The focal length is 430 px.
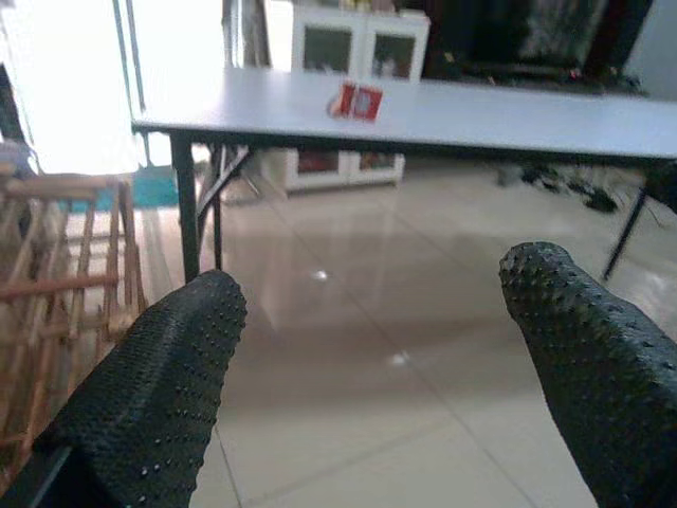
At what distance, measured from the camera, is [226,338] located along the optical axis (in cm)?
9.0

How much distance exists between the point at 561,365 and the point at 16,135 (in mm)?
1323

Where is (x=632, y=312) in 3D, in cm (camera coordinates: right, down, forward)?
(4.9, 1.0, 7.2)

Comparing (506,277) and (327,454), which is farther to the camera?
(327,454)

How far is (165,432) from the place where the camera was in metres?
0.062

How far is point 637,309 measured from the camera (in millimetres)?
74

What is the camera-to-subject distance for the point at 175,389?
66 millimetres

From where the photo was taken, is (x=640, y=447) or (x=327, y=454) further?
(x=327, y=454)

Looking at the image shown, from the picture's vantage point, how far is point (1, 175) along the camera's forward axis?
0.921 metres

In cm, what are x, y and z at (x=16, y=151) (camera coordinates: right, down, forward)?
(-74.9, -23.7, 98.3)

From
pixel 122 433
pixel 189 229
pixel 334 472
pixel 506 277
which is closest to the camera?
pixel 122 433

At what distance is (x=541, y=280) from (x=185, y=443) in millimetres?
72

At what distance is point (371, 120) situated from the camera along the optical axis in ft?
2.241

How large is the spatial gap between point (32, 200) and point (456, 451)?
39.21 inches

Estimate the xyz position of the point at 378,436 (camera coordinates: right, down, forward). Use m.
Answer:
(0.079, 0.395, 0.929)

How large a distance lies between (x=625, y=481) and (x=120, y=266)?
2.575ft

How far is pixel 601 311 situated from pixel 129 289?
68.4 cm

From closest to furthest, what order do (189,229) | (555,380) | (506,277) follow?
(555,380) < (506,277) < (189,229)

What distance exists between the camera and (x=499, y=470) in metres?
0.892

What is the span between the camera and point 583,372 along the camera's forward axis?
0.232 ft

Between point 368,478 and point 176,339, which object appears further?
point 368,478

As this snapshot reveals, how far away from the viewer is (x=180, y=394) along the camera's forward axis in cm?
6.7

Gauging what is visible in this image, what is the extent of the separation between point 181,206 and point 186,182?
0.135ft
